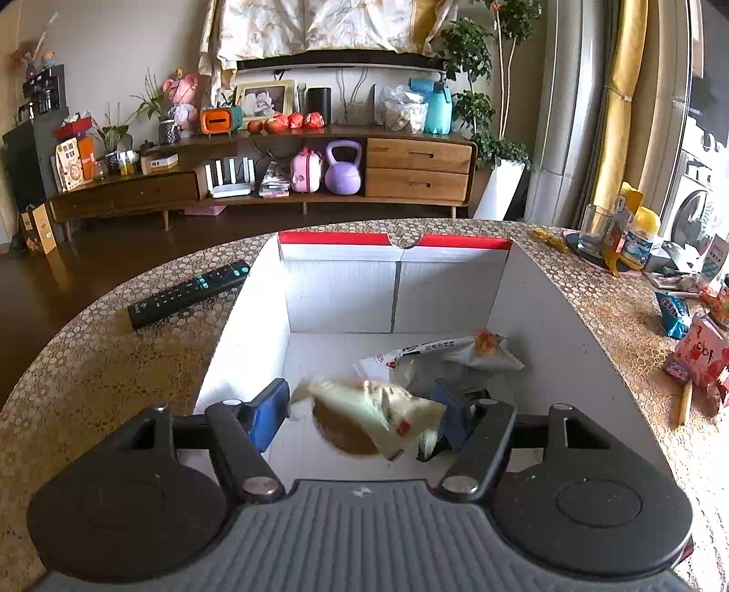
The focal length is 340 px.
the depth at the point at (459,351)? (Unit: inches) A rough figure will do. 10 in.
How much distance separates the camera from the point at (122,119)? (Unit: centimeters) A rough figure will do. 147 cm.
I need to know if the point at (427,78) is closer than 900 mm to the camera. No.
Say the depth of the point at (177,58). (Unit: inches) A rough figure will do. 51 in.
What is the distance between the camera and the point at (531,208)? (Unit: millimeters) 1611 mm.
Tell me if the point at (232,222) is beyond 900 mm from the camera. Yes.
